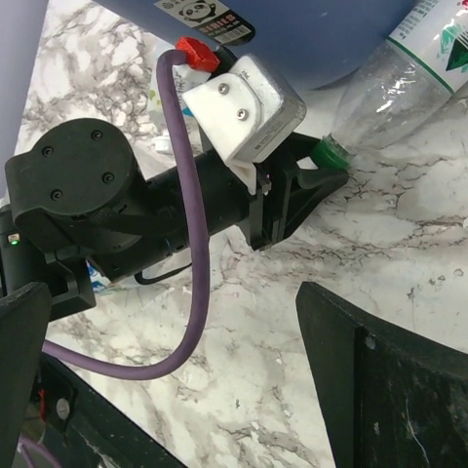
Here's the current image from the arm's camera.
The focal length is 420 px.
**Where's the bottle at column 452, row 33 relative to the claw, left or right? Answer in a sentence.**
The side of the gripper that the bottle at column 452, row 33 is on is the right.

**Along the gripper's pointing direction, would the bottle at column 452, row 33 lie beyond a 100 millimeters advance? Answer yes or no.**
yes

